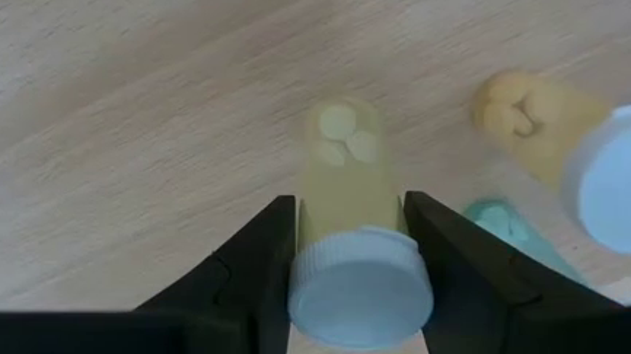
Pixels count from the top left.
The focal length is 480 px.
Question: A person stands opposite the camera, facing it. Is 'reach left from the pale yellow bottle near (351, 248)' the right advice for getting the orange-yellow bottle near (589, 153)?
Answer: Yes

Question: Would shoving the orange-yellow bottle near (589, 153) rightward bring it closer to the middle of the picture?
Answer: No

Question: In pixel coordinates where y counts downward from the top row, which of the orange-yellow bottle near (589, 153) or the pale yellow bottle near (351, 248) has the larger y value?
Answer: The pale yellow bottle

